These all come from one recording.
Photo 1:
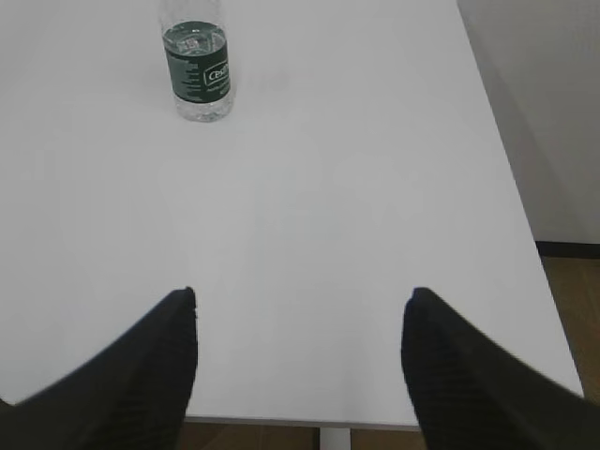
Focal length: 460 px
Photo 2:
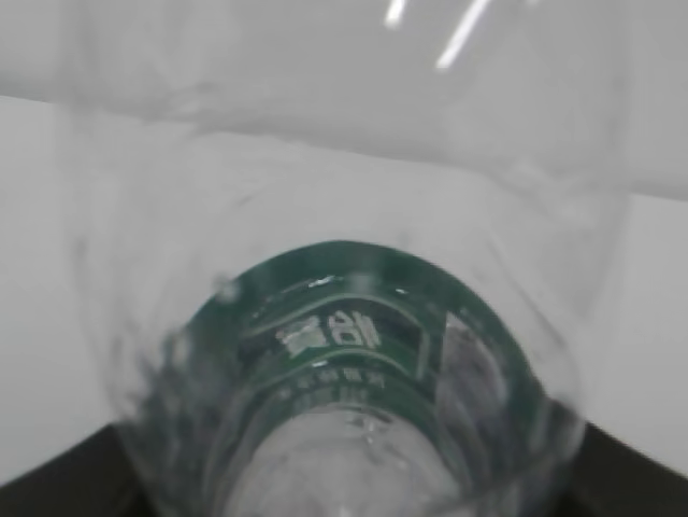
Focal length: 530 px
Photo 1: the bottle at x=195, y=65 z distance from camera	42.3 cm.
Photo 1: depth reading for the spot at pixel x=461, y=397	8.3 cm.
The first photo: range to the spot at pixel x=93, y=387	7.4 cm.
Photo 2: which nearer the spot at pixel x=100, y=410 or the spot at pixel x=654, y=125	The spot at pixel x=100, y=410.
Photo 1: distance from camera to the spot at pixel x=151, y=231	39.8 cm.
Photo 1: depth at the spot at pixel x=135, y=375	7.8 cm.
